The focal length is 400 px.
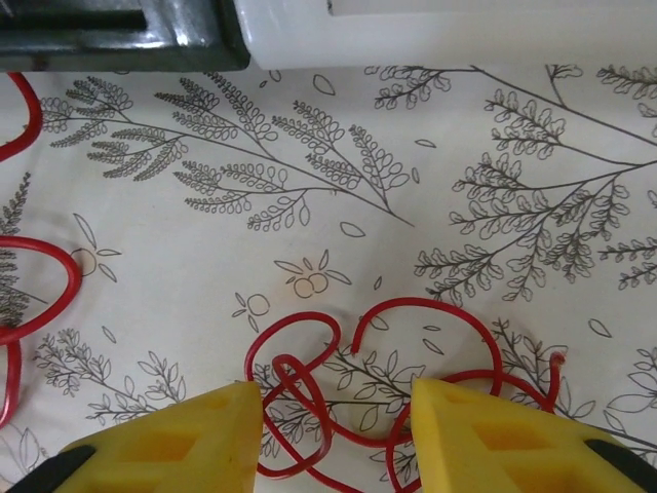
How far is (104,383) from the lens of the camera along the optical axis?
109mm

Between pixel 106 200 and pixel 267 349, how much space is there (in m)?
0.060

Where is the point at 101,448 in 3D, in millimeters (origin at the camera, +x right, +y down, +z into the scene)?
(-37, 33, 64)

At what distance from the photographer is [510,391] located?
0.307 feet

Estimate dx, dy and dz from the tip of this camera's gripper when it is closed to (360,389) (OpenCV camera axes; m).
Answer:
(0.006, 0.000, 0.006)

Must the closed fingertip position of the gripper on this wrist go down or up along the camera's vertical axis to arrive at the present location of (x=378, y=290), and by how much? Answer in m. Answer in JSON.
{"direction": "up", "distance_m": 0.025}

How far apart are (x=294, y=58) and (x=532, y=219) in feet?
0.209

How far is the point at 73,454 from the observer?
63 mm

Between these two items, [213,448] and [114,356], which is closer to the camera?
[213,448]

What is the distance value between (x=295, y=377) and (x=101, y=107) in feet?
0.296

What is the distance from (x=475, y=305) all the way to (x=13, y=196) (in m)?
0.130

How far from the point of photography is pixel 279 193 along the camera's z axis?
0.102 m

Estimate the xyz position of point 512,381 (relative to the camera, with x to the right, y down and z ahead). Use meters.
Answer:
(0.042, 0.032, 0.093)

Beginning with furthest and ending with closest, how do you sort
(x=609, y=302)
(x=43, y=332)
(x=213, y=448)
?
(x=43, y=332) > (x=609, y=302) > (x=213, y=448)

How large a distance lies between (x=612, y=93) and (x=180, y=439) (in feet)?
0.380

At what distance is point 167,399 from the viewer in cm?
10.7

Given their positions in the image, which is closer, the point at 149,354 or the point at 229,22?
the point at 229,22

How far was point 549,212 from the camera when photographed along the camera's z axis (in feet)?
0.302

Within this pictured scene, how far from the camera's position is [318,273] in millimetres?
100

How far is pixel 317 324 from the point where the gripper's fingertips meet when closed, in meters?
0.018

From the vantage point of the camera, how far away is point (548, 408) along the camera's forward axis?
92mm

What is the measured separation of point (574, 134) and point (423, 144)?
3.4 centimetres

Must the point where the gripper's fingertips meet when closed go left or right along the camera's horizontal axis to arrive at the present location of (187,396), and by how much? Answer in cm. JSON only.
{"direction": "left", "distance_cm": 3.9}

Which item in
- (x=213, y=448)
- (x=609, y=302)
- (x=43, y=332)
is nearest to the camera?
(x=213, y=448)

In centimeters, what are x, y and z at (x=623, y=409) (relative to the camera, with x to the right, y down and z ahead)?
(6.6, 3.7, 9.0)

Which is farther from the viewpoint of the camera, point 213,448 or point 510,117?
point 510,117

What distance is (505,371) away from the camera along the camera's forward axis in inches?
3.68
